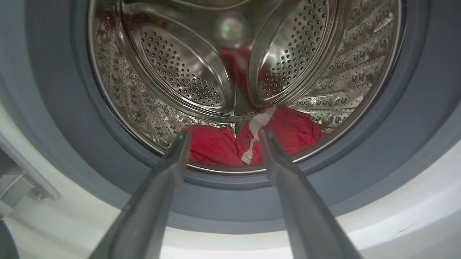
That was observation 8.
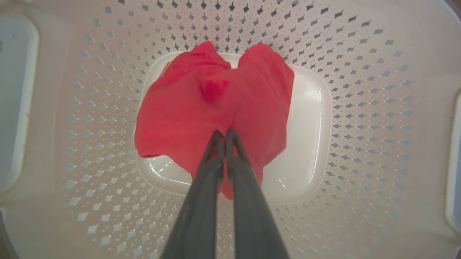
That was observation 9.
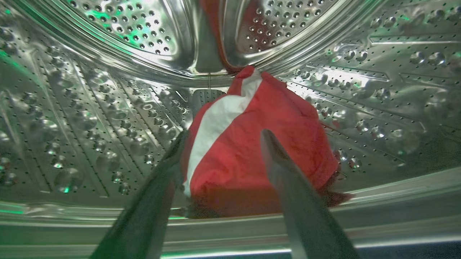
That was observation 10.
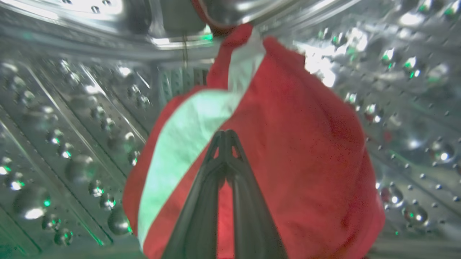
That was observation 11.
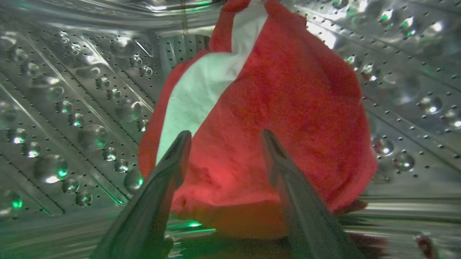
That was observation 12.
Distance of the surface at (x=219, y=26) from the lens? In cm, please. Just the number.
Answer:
18.9
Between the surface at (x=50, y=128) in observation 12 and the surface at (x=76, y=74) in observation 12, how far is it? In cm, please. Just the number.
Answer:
6.1
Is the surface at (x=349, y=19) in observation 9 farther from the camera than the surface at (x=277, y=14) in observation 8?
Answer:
no
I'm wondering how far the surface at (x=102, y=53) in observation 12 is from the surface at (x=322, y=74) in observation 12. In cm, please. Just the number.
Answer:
23.4
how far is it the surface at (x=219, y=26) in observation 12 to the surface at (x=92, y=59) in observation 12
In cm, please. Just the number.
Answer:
14.7
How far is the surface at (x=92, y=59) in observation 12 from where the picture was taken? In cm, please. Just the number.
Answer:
19.6
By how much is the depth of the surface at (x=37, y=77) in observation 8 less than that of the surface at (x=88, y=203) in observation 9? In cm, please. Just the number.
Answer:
4.1
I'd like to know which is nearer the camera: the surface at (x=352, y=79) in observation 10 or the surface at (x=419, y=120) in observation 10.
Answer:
surface at (x=419, y=120) in observation 10
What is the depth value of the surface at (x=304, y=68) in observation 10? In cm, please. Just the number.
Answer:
32.0
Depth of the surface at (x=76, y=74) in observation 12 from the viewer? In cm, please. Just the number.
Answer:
18.6
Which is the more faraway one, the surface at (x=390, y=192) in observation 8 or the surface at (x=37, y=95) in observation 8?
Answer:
surface at (x=390, y=192) in observation 8
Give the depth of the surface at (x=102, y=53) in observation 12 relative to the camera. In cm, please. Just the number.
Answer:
20.2
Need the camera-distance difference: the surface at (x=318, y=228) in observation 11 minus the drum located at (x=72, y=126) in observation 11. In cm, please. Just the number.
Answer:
-6.5
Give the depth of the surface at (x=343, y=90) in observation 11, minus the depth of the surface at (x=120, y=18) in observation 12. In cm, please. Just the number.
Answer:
-4.2
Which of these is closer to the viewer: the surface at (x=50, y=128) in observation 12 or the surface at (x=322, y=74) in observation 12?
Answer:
surface at (x=322, y=74) in observation 12
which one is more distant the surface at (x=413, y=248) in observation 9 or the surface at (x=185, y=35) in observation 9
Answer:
surface at (x=185, y=35) in observation 9
